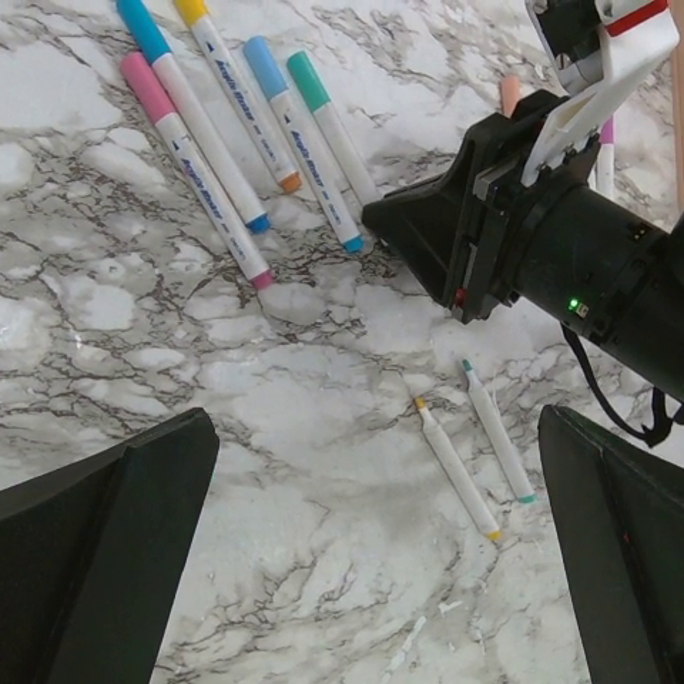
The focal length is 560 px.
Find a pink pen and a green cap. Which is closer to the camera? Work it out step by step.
Pink pen: pixel (136, 70), depth ≈ 26.0 cm
Green cap: pixel (301, 67), depth ≈ 30.6 cm
Depths: 26.0 < 30.6
Answer: pink pen
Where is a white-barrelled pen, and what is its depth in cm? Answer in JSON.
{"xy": [433, 433], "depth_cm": 34.7}
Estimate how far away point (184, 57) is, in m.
0.279
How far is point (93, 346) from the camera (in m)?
0.250
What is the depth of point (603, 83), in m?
0.190
